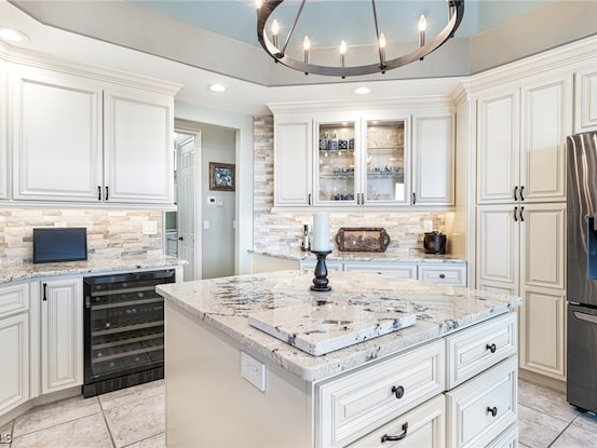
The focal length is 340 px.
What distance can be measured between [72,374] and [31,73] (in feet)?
7.00

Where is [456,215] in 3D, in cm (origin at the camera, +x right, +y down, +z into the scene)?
(154, -9, 343)

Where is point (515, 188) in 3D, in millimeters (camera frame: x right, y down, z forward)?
(1730, -285, 2810)

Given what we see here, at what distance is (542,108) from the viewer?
105 inches

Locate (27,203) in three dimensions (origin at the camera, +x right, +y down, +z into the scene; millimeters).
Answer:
(-1930, -146, 2363)

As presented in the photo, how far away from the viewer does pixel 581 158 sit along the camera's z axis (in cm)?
231

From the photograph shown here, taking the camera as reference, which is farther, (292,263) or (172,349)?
(292,263)

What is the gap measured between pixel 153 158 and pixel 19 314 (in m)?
1.50

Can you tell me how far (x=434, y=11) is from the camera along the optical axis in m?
3.10

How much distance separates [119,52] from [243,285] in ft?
6.41

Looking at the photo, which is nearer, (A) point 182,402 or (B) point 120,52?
(A) point 182,402

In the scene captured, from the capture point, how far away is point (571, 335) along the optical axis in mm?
2375

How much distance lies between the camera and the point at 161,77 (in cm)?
282

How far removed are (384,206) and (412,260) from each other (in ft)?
2.15

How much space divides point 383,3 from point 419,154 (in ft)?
4.63

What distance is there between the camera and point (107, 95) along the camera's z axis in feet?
8.76

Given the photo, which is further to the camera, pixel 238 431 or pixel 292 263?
pixel 292 263

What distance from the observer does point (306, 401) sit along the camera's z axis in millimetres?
883

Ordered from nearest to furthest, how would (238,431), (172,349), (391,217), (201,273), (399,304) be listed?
(238,431) < (399,304) < (172,349) < (391,217) < (201,273)

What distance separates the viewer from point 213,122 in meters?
3.67

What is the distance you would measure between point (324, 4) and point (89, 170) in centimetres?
249

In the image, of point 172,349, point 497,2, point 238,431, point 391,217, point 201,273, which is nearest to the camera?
point 238,431

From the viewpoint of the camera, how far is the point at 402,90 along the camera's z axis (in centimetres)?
326
